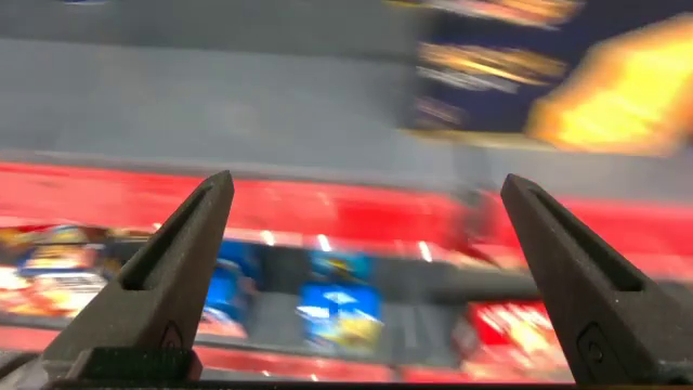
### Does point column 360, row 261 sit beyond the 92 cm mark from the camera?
No

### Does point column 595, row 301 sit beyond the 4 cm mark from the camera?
Yes

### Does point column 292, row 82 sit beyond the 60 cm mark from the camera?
No

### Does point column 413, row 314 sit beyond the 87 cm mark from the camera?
No

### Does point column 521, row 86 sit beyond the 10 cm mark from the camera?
Yes

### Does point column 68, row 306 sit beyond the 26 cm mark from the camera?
Yes

